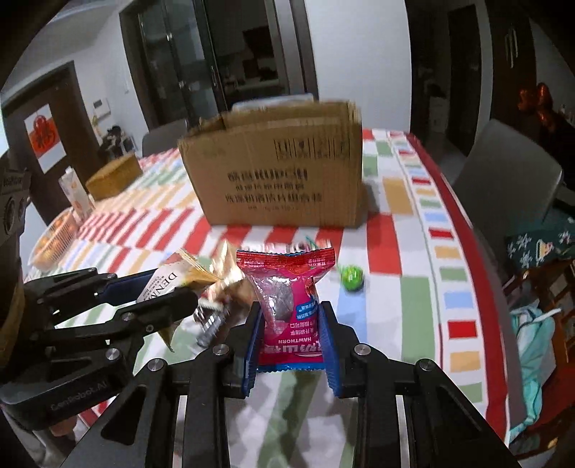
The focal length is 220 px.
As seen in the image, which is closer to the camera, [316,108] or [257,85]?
[316,108]

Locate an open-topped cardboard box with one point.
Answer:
(277,173)

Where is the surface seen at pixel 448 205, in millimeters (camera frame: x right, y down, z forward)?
(270, -74, 306)

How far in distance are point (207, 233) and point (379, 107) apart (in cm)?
132.8

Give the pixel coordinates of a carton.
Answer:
[76,193]

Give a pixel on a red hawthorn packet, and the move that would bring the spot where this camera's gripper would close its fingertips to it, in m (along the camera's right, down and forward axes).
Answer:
[288, 284], offset (-0.002, -0.018, -0.019)

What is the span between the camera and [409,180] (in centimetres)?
36.8

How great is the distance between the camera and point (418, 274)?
231mm

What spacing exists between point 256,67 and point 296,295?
400.3cm

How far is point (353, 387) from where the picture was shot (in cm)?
6.3

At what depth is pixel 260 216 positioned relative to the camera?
1.018ft

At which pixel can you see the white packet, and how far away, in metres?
(163, 283), 0.122 metres

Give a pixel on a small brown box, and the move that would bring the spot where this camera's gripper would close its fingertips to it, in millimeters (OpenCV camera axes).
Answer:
(113, 176), offset (-605, -279, 419)

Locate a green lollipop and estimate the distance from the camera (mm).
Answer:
(351, 277), 221 mm

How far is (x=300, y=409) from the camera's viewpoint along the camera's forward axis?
0.16m

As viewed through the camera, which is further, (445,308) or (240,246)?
(240,246)

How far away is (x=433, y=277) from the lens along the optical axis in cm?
22.3

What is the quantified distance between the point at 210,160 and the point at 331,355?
10.20 inches

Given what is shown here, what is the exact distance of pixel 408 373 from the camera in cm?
6.2

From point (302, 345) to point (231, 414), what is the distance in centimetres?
13.0

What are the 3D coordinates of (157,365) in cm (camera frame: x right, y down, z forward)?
(-4.8, 4.3, 6.2)

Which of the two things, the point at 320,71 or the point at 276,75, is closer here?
the point at 320,71

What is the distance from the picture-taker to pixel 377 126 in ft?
3.91
